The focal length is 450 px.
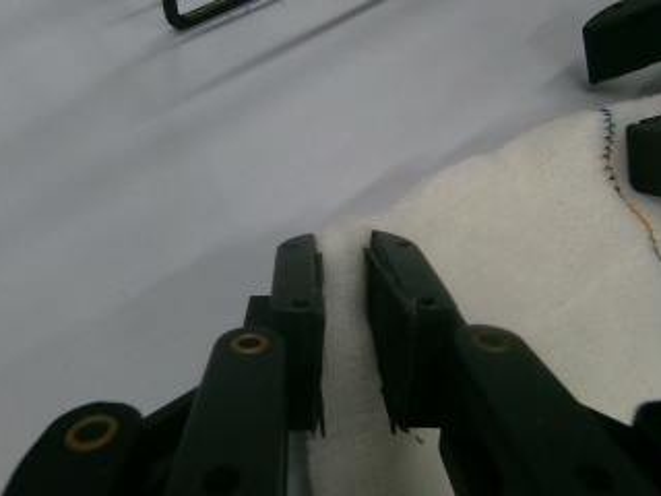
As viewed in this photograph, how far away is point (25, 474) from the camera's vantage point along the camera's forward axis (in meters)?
0.05

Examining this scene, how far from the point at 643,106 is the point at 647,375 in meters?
0.07

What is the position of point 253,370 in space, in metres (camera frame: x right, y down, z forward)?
(-0.011, 0.017, 0.061)

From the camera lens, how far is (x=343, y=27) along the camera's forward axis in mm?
164

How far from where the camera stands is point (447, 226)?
0.331ft

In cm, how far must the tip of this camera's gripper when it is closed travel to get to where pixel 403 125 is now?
6.4

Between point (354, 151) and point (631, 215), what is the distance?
7.4 cm

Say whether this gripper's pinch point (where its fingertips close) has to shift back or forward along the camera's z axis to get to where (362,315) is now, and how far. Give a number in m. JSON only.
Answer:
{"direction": "back", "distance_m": 0.026}

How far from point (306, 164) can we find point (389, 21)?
0.248 feet

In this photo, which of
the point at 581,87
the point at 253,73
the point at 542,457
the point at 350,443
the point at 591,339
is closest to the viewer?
the point at 542,457

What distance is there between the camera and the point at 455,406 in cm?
6.6

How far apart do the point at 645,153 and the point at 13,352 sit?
0.15 metres

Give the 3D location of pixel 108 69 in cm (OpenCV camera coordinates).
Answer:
(-6.9, -5.6, 13.5)

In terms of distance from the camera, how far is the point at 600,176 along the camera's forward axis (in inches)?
4.38

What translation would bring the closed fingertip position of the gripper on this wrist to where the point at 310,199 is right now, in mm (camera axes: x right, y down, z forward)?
(-7, -22, 17)

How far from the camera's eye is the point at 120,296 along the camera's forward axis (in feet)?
0.35

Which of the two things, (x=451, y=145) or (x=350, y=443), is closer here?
(x=350, y=443)

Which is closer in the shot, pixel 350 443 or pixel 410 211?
pixel 350 443

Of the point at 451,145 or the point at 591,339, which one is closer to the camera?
the point at 591,339

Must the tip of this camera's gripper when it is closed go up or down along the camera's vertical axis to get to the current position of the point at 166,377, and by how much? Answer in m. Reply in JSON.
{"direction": "down", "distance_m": 0.023}

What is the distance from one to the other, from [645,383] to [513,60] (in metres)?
0.12

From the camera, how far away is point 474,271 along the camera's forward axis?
3.91 inches

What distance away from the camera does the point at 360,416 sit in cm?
8.2

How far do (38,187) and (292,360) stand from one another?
90 mm

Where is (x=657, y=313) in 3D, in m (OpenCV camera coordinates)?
(0.071, 0.014, 0.103)

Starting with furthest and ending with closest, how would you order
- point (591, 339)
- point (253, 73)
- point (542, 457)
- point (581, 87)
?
1. point (581, 87)
2. point (253, 73)
3. point (591, 339)
4. point (542, 457)

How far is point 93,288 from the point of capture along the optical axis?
0.350 feet
